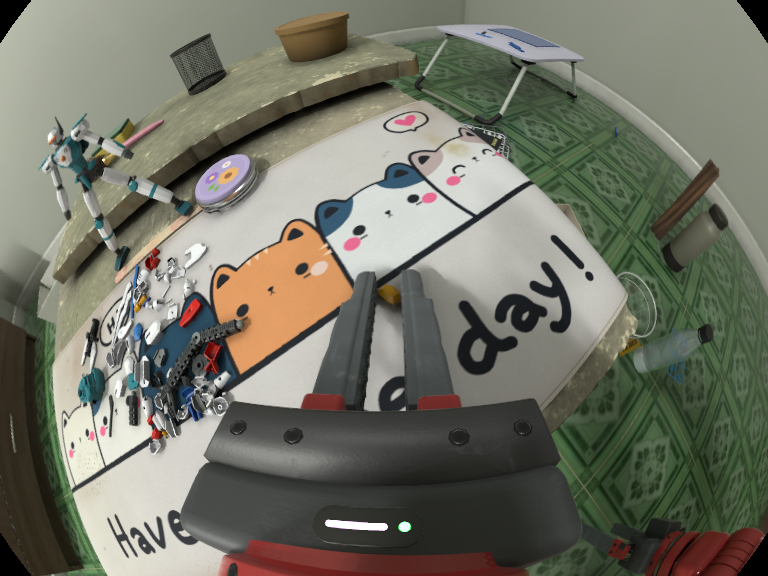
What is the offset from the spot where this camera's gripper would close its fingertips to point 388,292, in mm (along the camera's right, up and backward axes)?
(0, -6, 2)

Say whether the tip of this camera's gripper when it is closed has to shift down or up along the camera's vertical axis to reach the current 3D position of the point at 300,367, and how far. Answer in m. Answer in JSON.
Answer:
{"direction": "down", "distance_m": 0.053}

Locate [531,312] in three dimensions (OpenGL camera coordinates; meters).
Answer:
(0.099, -0.016, -0.165)

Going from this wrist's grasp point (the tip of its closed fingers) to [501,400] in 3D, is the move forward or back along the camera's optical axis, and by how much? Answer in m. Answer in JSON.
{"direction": "back", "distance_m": 0.025}

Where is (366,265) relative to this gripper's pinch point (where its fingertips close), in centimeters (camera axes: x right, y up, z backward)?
(-1.5, 1.2, -2.0)

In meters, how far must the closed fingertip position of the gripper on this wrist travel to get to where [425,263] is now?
0.033

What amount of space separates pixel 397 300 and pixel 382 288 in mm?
12

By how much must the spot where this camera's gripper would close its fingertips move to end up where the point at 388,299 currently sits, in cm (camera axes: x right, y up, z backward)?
(0.0, -1.0, 0.4)

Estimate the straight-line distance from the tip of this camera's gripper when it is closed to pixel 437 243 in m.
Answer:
0.051

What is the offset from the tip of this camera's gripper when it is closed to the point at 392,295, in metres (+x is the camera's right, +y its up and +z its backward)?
(0.002, -0.008, 0.004)

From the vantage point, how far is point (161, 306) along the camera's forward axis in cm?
18.4

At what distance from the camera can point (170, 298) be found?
0.190 metres

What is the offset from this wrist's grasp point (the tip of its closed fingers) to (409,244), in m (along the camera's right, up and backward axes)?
(0.015, 0.028, -0.025)

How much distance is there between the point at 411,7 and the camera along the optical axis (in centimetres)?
103.2

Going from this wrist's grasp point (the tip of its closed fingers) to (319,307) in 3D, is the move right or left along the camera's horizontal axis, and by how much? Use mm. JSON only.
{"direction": "left", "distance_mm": 46}

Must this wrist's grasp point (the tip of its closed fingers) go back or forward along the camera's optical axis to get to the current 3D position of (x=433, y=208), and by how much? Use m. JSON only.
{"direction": "forward", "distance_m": 0.037}

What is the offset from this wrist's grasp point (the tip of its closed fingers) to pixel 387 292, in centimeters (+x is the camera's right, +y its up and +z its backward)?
(-0.1, -0.6, 0.2)

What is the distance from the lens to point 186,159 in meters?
0.237
